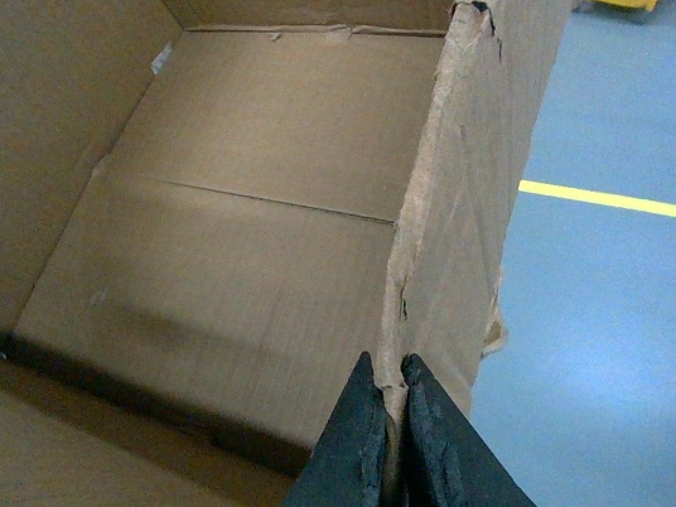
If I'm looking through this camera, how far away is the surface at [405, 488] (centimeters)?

Roughly 8.4 cm

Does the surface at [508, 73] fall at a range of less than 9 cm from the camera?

No

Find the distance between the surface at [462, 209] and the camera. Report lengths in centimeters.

Roughly 11.4 cm

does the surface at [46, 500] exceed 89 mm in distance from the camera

Yes

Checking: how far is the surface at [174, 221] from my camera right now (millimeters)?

Roughly 335 mm

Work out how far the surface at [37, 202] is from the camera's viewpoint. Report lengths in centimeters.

Roughly 33.3 cm

